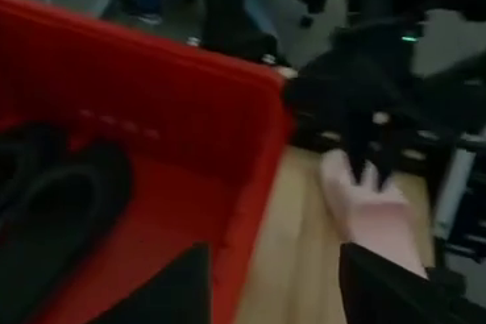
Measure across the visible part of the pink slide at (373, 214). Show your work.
Physical span ≈ 18.9 cm
Edge pixels: (321, 165), (419, 257)
Span in pixels = √((419 - 321)² + (257 - 165)²) = 134 px
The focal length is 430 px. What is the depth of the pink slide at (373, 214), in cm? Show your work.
Distance from the camera = focal length · physical span / span in pixels = 430 · 18.9 / 134 = 60.6 cm
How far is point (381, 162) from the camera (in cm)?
42.1
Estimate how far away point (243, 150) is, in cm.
54.8
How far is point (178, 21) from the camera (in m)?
2.138
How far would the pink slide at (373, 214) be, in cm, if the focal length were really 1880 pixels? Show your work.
Distance from the camera = focal length · physical span / span in pixels = 1880 · 18.9 / 134 = 265.2 cm
